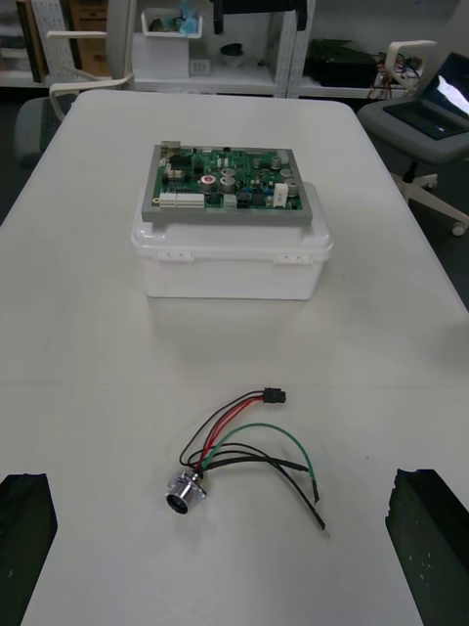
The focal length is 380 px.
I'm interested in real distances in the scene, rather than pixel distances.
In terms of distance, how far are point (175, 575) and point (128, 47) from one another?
1.333m

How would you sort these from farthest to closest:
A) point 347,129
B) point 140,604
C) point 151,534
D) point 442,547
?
point 347,129 → point 151,534 → point 140,604 → point 442,547

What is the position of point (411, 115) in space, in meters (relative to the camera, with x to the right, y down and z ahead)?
(0.781, -0.846, 1.640)

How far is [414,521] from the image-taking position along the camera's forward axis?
0.291 ft

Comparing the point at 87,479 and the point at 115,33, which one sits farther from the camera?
the point at 115,33

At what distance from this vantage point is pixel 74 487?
0.370m

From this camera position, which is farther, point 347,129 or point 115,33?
point 115,33

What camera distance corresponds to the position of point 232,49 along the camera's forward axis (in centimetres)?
269.1

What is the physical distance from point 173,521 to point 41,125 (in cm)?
149.1

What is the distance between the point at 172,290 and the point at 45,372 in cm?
18.6

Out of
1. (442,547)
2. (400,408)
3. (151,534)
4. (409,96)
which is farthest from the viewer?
(409,96)

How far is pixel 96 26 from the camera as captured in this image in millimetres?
2315

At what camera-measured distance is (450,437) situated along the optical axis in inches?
16.65

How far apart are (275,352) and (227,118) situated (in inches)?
28.20

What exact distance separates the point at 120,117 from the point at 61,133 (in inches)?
5.95

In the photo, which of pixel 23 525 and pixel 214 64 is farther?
pixel 214 64

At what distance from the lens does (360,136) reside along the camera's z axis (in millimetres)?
934

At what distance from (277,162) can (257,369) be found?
0.869 ft

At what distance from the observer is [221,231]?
17.69 inches

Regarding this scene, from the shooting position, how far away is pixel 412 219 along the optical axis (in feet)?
2.319

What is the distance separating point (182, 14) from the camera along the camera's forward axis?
8.003 ft

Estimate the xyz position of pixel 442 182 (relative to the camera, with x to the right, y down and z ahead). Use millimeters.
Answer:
(1212, -742, 2183)

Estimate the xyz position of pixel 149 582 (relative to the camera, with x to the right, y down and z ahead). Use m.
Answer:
(-0.069, 0.230, 0.322)
